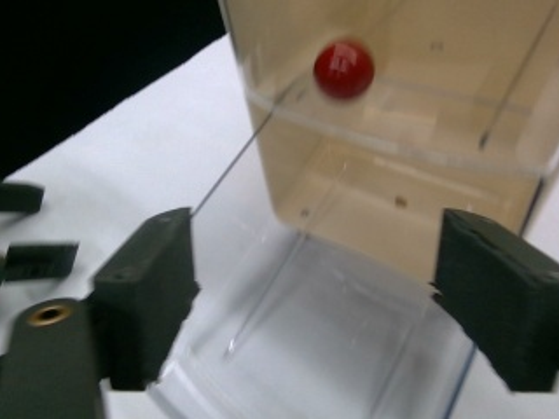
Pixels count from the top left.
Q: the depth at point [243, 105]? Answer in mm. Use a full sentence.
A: The range from the camera to point [243, 105] is 360mm.
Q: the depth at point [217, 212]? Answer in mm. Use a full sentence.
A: The range from the camera to point [217, 212] is 272mm.
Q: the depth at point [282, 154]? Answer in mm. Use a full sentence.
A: The range from the camera to point [282, 154] is 218mm.
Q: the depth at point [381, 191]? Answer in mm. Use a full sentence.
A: The range from the camera to point [381, 191] is 233mm.
